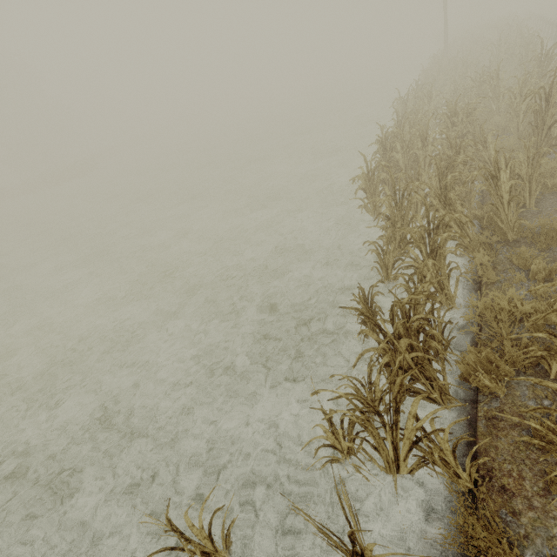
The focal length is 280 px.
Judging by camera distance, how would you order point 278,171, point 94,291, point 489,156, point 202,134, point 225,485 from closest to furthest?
point 225,485, point 489,156, point 94,291, point 278,171, point 202,134

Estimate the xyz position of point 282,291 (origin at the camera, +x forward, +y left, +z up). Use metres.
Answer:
(6.48, -0.09, -0.29)

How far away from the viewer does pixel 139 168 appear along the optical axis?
31.3 metres

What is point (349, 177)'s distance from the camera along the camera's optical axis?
11039 mm

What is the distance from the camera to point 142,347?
638 cm

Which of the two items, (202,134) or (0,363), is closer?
(0,363)

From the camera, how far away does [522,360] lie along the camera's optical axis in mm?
3070

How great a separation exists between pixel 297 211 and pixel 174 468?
807 cm

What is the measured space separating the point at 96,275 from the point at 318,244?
28.6 feet

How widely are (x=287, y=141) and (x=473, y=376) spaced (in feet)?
68.1

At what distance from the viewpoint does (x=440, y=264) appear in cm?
404

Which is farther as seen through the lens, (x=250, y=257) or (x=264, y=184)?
(x=264, y=184)

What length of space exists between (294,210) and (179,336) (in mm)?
6028

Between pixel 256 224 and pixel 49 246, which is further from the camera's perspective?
pixel 49 246

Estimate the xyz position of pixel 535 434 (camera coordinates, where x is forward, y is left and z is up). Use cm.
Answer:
(267, -246, -150)

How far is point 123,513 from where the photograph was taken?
370cm

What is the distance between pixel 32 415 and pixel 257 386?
4.87 metres

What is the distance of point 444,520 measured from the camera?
2625 millimetres

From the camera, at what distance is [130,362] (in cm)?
610

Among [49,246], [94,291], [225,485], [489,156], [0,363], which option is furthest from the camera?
[49,246]

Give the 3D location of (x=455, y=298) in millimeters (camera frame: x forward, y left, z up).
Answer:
(4312, -2742, -317)

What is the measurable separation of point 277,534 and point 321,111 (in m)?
30.7
